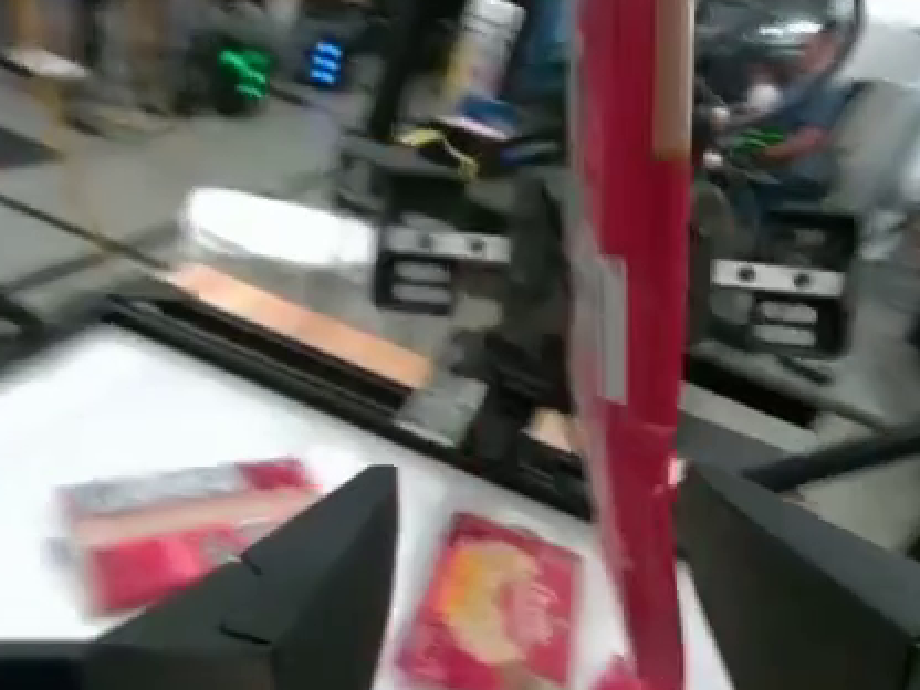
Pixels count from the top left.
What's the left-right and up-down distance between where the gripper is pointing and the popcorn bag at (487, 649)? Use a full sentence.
In the plane normal to the approach direction, the tool must move to align with the popcorn bag at (487, 649) by 0.1 cm left and 24.7 cm down.

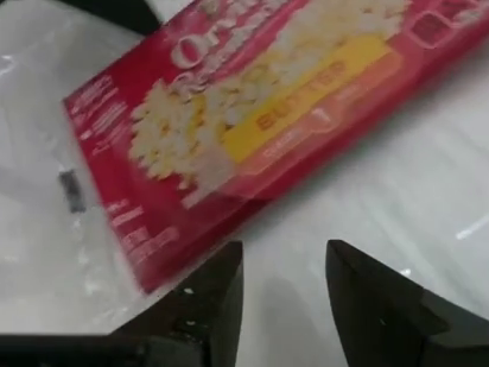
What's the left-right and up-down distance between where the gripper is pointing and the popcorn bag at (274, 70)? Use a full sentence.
In the plane normal to the approach direction, the tool must move to align with the popcorn bag at (274, 70) by 0.1 cm left and 4.7 cm up.

